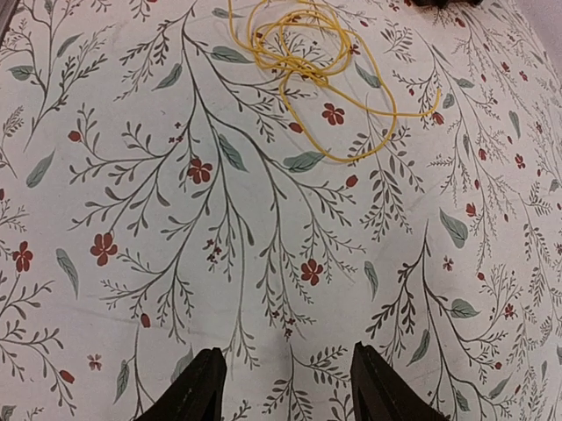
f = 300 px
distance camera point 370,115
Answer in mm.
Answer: 200 mm.
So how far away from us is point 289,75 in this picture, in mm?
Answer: 194 mm.
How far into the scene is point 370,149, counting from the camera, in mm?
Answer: 194 mm.
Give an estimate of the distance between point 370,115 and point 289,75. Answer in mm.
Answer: 63 mm.
